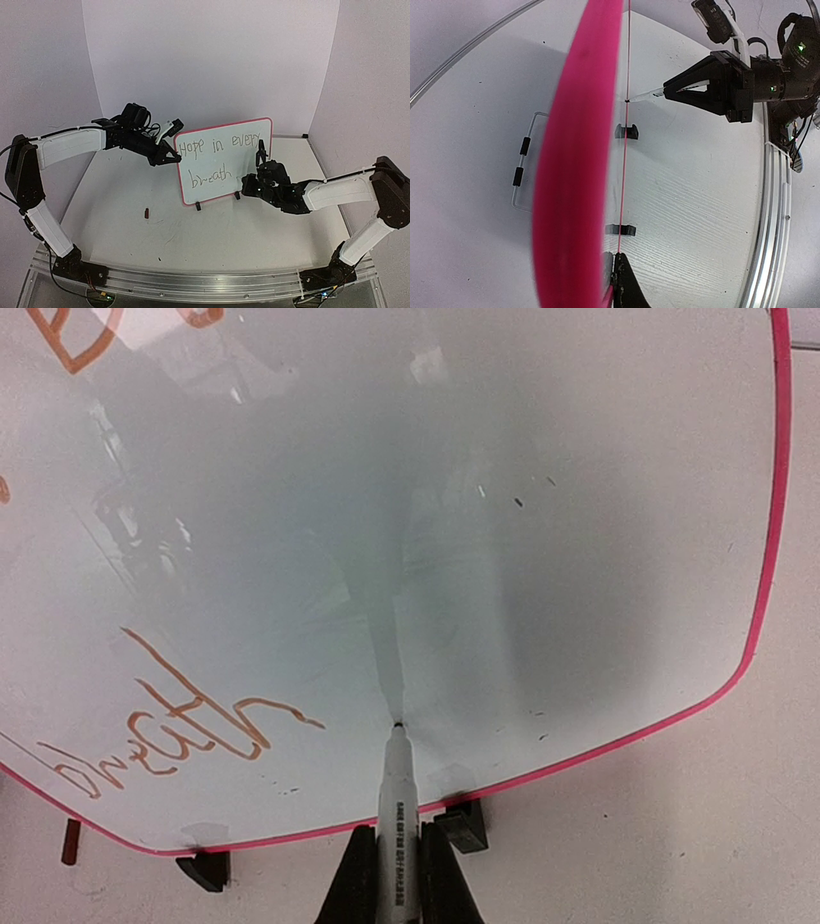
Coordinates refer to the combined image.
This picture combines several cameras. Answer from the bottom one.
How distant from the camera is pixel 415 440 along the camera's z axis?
82mm

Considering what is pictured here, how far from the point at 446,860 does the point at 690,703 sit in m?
0.140

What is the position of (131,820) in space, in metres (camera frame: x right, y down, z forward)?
(-0.143, 0.107, 0.188)

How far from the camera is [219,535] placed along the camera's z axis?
92mm

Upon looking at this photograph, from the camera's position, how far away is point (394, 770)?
0.113 meters

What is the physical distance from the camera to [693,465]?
0.286 feet

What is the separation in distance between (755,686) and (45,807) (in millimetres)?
577

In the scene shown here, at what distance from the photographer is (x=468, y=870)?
18.2cm

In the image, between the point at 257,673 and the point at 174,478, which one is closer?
the point at 174,478

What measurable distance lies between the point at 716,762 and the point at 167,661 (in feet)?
0.741

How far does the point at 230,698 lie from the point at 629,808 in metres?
0.173

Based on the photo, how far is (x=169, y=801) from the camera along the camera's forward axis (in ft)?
0.568

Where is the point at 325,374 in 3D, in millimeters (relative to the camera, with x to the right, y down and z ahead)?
(-14, -45, 72)

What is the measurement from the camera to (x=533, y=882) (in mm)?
169

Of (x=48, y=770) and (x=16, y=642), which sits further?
(x=48, y=770)

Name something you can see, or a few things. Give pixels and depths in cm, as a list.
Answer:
- marker [398, 802]: 9.9 cm

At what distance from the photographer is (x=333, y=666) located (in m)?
0.122

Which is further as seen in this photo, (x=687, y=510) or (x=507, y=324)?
(x=687, y=510)
